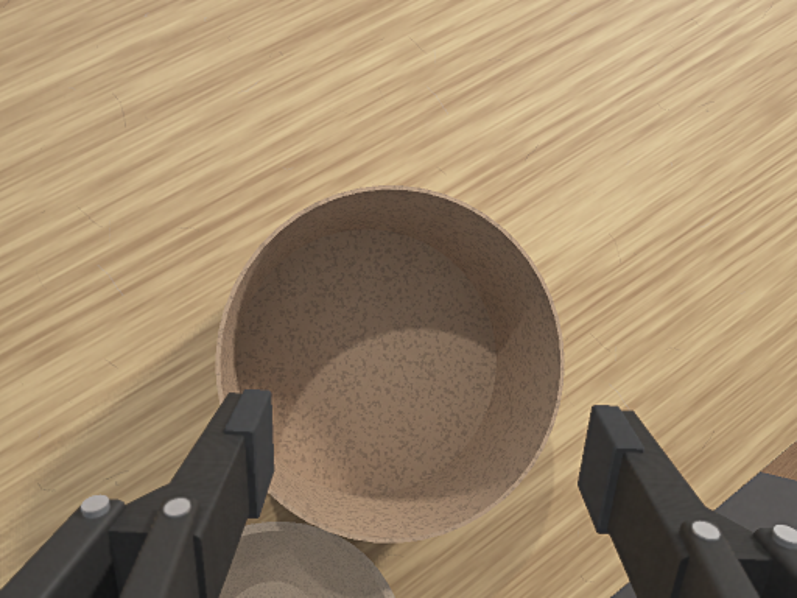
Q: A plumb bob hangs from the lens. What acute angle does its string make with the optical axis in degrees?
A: 13 degrees
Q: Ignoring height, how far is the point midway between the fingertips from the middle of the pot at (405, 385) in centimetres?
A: 3 centimetres
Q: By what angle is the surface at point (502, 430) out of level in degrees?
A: 89 degrees
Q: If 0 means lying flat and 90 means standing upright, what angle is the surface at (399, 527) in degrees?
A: 90 degrees
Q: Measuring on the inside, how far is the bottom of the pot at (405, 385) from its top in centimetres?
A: 9 centimetres
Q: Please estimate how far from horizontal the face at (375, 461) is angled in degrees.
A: 0 degrees
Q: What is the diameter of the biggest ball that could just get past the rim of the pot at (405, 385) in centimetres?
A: 17 centimetres
